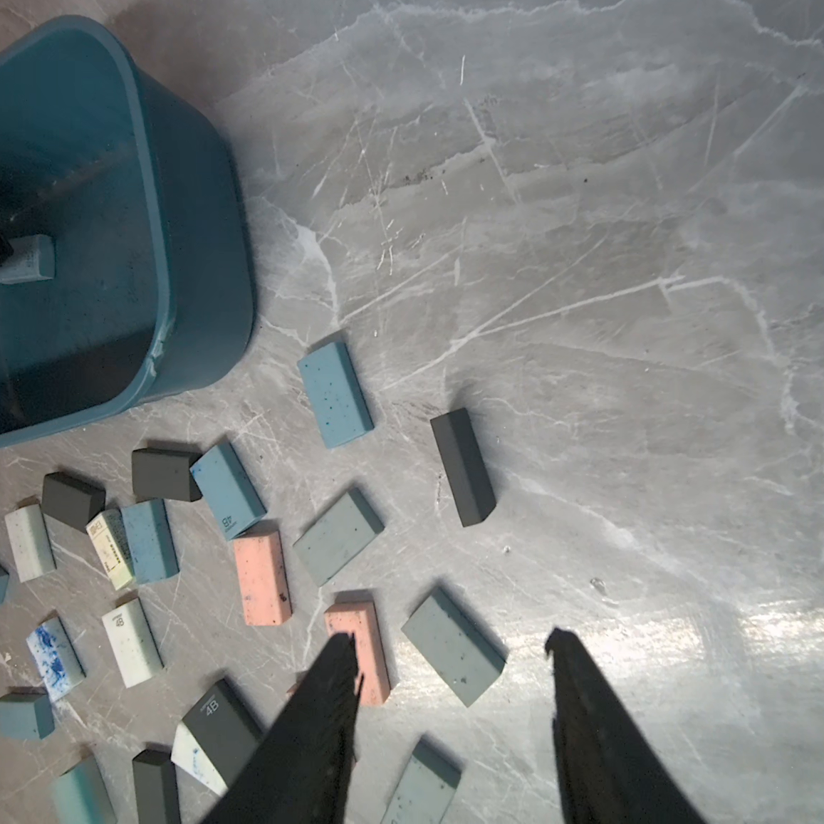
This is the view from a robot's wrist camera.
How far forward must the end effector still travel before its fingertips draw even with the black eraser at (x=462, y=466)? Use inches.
I'd say 4.1 inches.
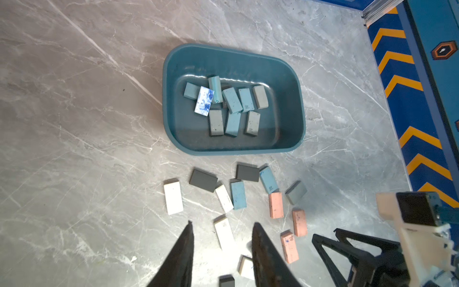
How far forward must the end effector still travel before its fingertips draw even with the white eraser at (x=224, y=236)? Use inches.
I'd say 4.4 inches.
